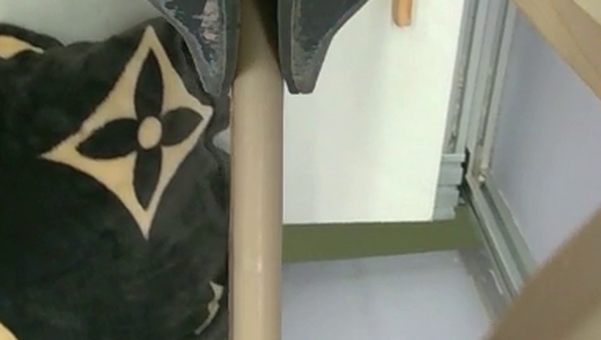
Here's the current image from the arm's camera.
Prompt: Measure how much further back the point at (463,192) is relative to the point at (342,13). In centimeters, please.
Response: The gap is 67.6 centimeters.

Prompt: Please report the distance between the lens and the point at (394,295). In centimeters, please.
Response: Somewhere near 74.5 centimeters.

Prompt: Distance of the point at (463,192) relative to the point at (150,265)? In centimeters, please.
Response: They're about 37.7 centimeters apart.

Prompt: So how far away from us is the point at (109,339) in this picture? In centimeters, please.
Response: It's 58.6 centimeters away.

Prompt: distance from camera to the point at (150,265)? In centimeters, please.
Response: Looks like 56.0 centimeters.

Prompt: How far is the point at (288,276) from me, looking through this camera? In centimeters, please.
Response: It's roughly 77.2 centimeters from the lens.

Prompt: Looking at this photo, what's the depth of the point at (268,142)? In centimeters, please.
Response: About 12.5 centimeters from the camera.

